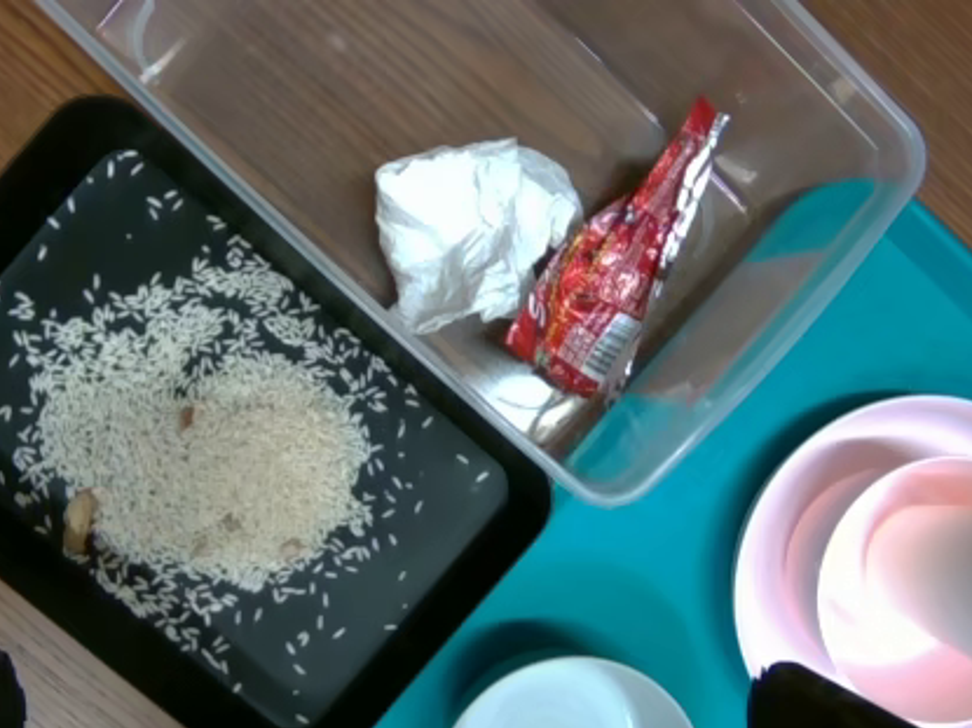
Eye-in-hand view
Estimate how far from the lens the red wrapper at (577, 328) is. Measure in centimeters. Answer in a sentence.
The camera is separated from the red wrapper at (577, 328) by 32.8 cm.
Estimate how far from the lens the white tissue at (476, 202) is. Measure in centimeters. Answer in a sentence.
The camera is separated from the white tissue at (476, 202) by 31.0 cm.
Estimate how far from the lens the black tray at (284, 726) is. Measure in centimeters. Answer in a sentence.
The camera is separated from the black tray at (284, 726) by 36.5 cm.
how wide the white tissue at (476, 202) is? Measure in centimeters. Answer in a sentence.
The white tissue at (476, 202) has a width of 8.5 cm.
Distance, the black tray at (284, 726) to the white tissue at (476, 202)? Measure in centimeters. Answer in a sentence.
From the black tray at (284, 726) to the white tissue at (476, 202) it is 25.7 cm.
